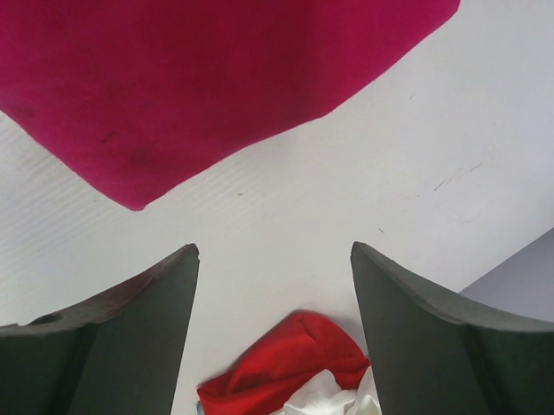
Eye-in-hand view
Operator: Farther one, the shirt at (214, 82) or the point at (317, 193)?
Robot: The point at (317, 193)
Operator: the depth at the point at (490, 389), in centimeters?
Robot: 5.7 cm
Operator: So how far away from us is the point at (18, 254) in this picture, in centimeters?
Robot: 18.8 cm
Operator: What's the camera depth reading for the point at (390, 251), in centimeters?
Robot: 36.0 cm
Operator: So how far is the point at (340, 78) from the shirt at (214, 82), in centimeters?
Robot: 4.9 cm
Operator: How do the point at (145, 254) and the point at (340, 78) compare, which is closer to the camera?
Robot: The point at (340, 78)
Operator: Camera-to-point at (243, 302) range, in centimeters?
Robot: 30.6 cm
